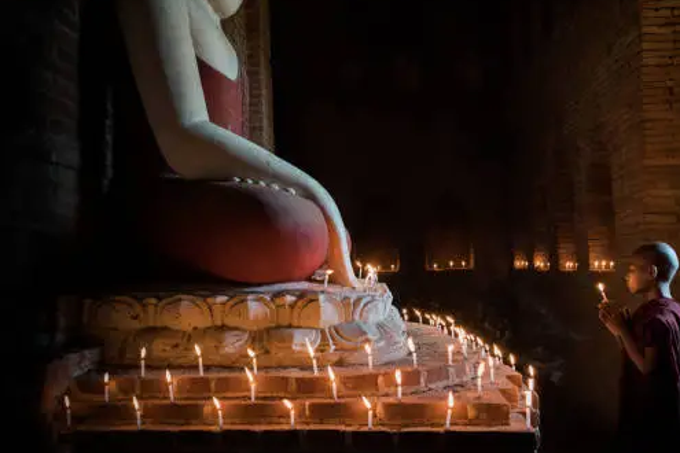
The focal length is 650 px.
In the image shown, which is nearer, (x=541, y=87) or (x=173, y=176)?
(x=173, y=176)

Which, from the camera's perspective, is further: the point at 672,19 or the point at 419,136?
the point at 419,136

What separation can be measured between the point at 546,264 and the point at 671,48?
18.1 feet

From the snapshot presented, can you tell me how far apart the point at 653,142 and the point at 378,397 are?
436 centimetres

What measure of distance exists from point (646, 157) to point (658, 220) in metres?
0.55

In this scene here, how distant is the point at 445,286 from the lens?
1197cm

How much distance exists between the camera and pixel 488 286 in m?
11.9

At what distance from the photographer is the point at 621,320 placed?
322 centimetres

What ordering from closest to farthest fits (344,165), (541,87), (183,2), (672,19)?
(183,2) < (672,19) < (541,87) < (344,165)

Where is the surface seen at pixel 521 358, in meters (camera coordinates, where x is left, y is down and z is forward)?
(-2.20, 1.61, 7.91)

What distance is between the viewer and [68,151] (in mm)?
2959

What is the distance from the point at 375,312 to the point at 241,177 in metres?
0.83

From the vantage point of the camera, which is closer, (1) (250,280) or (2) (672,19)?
(1) (250,280)

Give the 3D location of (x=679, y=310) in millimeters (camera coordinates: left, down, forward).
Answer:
(-1670, 416, 3188)

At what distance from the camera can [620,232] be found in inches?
239

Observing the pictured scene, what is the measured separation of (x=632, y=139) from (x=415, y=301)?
20.1 feet

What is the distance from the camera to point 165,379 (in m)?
2.38

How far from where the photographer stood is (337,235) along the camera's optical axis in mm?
2974

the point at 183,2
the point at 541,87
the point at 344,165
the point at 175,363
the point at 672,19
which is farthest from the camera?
the point at 344,165

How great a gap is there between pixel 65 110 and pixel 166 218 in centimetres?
71

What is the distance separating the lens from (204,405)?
7.59ft

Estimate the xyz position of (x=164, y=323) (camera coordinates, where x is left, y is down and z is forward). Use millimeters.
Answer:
(682, 375, 2542)

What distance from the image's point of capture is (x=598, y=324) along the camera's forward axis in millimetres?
7644
